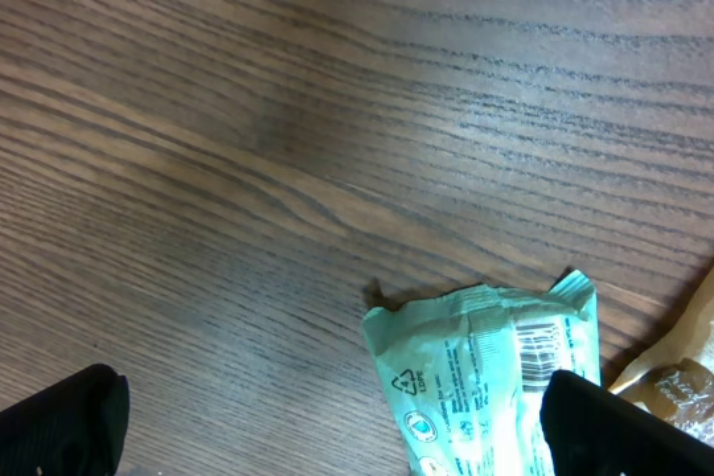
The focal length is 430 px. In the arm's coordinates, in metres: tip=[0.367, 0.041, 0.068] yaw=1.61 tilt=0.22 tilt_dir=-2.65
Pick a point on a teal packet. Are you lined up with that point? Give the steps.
Teal packet: pixel (471, 348)
Going straight down, the gripper lands at: (342, 277)
Offset right in the image ≈ 0.045 m
Offset up in the image ≈ -0.017 m
Image right, in the arm's axes = (cos(yaw), sin(yaw)) = (cos(1.61), sin(1.61)) = (-0.039, 0.999)
Image up, in the arm's axes = (-sin(yaw), cos(yaw)) = (-0.999, -0.039)
Move = offset right * image right + offset up * image up = 0.045 * (-0.039, 0.999) + (-0.017) * (-0.999, -0.039) = (0.015, 0.046) m
Target = tip + move = (0.367, 0.041) + (0.015, 0.046) = (0.382, 0.087) m
Length of the move = sqrt(0.015^2 + 0.046^2) = 0.048 m
Lined up (within 0.02 m)? 0.048 >= 0.02, so no
